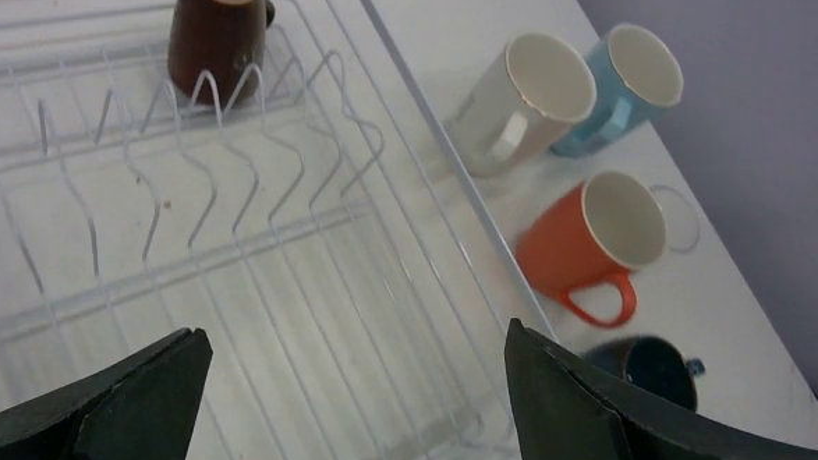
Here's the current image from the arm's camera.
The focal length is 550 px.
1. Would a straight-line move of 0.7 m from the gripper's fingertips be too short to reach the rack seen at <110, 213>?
no
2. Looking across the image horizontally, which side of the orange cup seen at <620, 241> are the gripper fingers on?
left
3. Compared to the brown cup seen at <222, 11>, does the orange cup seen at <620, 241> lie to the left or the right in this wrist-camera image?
right
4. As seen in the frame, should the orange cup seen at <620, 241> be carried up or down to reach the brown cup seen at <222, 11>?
up
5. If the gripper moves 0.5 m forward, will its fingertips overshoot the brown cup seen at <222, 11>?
yes
